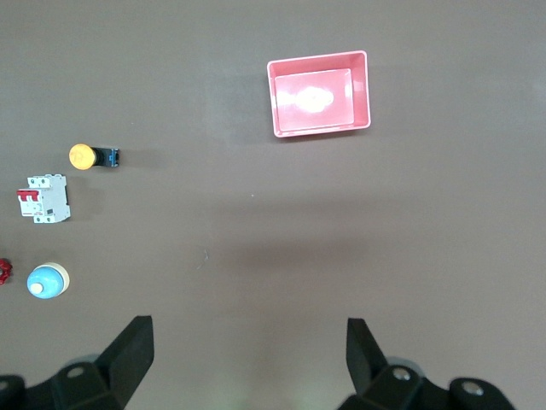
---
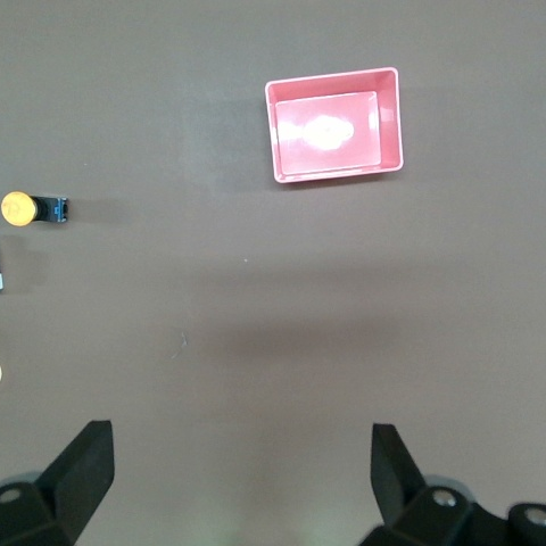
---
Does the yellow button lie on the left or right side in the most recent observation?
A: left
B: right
A
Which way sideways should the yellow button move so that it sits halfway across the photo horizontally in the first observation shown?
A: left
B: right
B
